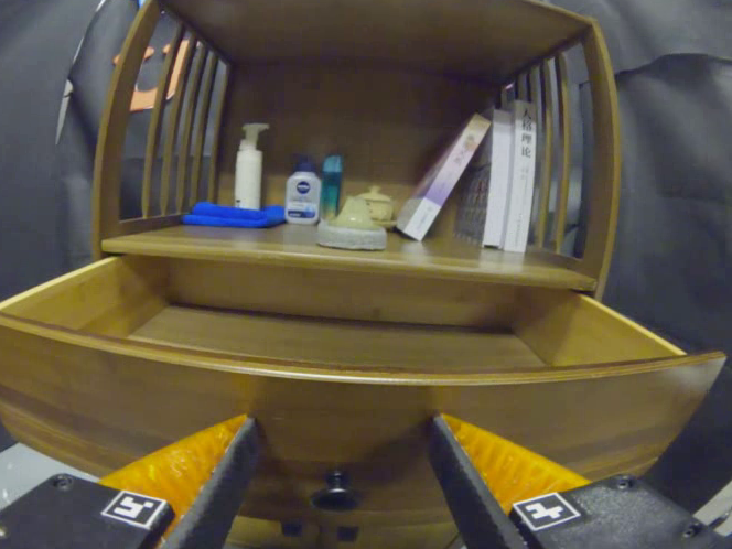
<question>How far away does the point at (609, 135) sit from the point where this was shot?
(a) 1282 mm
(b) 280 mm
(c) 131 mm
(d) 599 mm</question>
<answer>(b)</answer>
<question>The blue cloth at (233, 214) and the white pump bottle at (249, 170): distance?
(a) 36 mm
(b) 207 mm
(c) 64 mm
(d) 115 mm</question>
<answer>(d)</answer>
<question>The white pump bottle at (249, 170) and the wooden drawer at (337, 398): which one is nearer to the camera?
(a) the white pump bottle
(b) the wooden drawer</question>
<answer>(b)</answer>
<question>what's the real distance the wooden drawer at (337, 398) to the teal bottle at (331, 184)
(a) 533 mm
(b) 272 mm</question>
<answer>(a)</answer>
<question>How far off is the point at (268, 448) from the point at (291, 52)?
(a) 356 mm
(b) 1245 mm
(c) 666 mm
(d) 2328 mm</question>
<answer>(c)</answer>
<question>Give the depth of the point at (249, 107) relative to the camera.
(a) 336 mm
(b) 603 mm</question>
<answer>(b)</answer>
